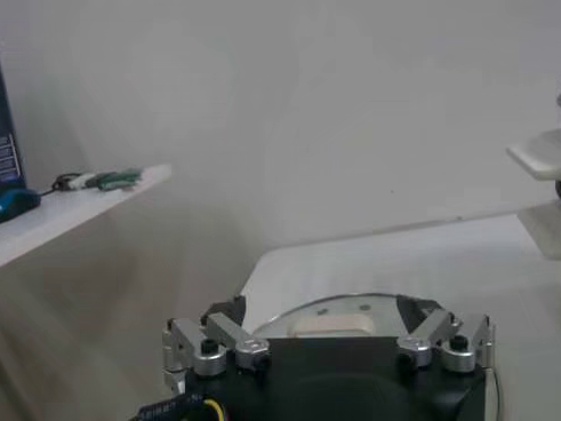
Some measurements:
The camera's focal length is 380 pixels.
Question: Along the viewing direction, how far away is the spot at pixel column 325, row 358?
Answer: Maybe 6.1 in.

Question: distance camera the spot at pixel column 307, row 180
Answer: The camera is 26.7 in from the spot at pixel column 307, row 180.

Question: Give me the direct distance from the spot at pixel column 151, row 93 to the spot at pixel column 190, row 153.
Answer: My estimate is 5.0 in.

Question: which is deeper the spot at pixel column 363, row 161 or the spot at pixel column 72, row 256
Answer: Looks like the spot at pixel column 72, row 256.

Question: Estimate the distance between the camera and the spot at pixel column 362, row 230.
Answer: Estimated at 26.9 in.

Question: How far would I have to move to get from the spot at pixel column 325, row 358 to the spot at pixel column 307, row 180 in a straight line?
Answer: ~21.1 in

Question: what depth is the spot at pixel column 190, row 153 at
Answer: About 28.2 in.

